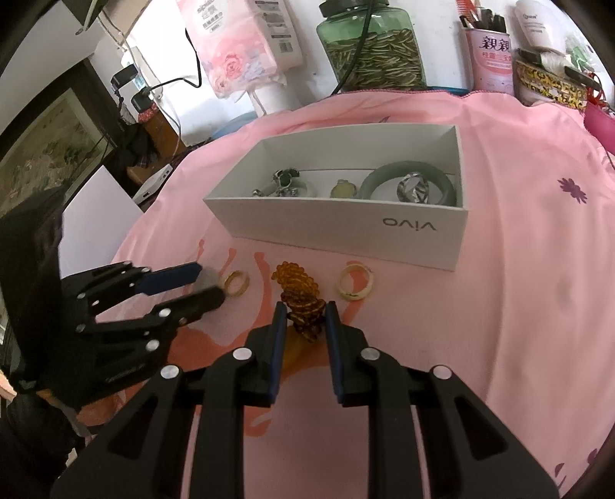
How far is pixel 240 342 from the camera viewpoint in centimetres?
14.0

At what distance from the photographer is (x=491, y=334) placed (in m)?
0.09

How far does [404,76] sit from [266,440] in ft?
1.13

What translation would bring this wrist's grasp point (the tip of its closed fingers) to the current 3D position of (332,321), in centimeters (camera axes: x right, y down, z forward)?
(1.1, -0.6, -2.9)

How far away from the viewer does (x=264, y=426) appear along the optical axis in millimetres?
100

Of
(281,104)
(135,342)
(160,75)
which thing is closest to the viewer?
(135,342)

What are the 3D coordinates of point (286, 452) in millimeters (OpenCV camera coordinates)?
(-10, 102, 87)

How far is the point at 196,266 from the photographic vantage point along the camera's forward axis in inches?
7.22

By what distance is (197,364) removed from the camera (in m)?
0.14

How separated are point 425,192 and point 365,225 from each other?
0.06 m

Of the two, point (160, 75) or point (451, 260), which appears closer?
point (451, 260)

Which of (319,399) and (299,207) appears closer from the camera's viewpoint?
(319,399)

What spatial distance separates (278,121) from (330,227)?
8.89 inches

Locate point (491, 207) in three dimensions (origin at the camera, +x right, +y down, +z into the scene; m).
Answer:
(0.130, -0.031, 0.126)

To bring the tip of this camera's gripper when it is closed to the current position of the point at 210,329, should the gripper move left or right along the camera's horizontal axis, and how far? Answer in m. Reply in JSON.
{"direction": "left", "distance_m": 0.070}

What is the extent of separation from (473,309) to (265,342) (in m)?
0.10

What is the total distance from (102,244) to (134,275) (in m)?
0.26

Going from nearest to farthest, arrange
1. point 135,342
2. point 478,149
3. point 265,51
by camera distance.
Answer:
point 135,342 → point 478,149 → point 265,51

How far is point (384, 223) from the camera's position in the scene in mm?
113

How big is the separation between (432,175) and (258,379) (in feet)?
0.58

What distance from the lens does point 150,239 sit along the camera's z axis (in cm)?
29.6

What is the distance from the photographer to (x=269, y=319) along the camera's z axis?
0.472 feet

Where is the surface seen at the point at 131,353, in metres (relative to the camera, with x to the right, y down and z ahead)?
(-0.091, 0.053, 0.090)

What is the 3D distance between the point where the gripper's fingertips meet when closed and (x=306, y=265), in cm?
4.1

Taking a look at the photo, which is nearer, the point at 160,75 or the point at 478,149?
the point at 478,149

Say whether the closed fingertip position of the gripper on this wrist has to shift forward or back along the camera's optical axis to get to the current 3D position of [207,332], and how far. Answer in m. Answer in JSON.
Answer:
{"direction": "forward", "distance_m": 0.025}

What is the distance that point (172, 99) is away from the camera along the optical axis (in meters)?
0.46
